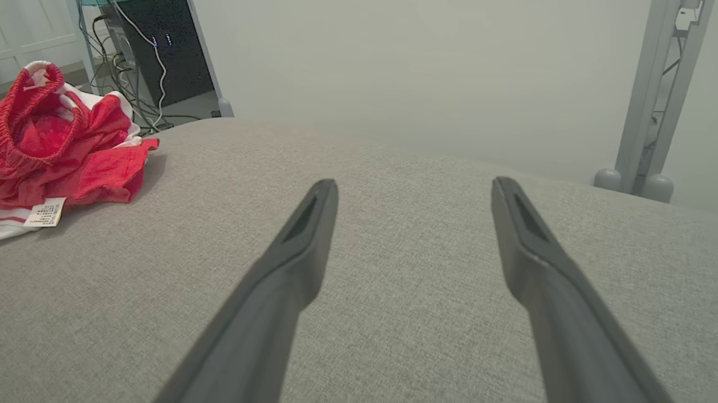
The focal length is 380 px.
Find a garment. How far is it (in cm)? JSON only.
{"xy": [30, 148], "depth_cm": 32.3}
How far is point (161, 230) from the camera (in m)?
0.323
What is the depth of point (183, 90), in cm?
183.8
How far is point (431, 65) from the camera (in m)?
0.690
